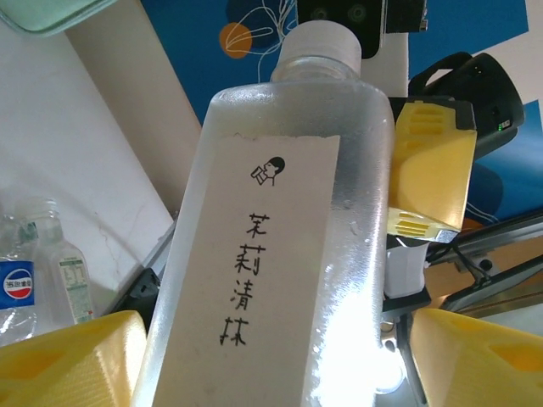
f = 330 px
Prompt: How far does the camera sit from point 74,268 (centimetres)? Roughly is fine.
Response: around 36 centimetres

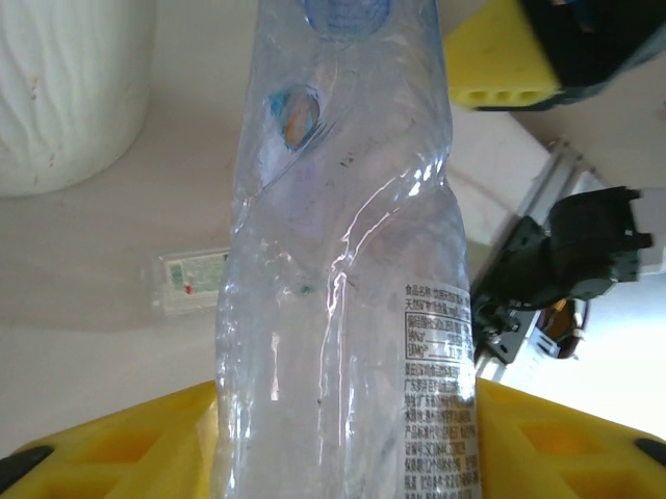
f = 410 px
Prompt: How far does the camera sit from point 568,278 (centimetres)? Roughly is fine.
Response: around 37 centimetres

